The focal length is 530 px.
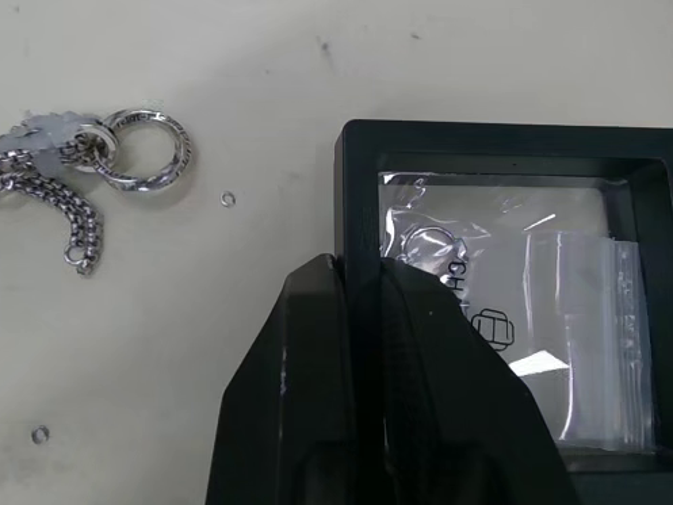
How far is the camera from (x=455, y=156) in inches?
3.95

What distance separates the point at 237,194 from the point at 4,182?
4.7 cm

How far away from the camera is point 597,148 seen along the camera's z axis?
0.335 ft

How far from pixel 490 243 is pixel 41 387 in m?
0.094

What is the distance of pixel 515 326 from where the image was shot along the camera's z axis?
0.108 meters

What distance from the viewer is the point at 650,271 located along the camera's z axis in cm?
10.7

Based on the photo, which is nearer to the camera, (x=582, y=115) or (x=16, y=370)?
(x=16, y=370)

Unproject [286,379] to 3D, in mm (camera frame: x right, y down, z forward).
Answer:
(-6, 16, 66)

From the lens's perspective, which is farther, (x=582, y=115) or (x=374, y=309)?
(x=582, y=115)

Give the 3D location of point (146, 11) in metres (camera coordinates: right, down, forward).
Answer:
(-0.044, -0.056, 0.118)

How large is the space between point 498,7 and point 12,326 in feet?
0.433

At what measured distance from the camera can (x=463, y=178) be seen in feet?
0.355

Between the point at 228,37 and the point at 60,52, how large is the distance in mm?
38

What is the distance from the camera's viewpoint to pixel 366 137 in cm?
9.8

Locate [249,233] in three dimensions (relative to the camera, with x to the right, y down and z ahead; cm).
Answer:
(-1.8, -0.4, 11.2)

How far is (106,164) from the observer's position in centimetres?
10.7

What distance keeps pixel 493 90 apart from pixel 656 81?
42 mm

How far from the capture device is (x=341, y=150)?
0.098 meters

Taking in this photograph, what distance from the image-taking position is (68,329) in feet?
0.345

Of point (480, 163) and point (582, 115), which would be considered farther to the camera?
point (582, 115)

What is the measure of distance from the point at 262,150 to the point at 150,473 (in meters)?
0.069
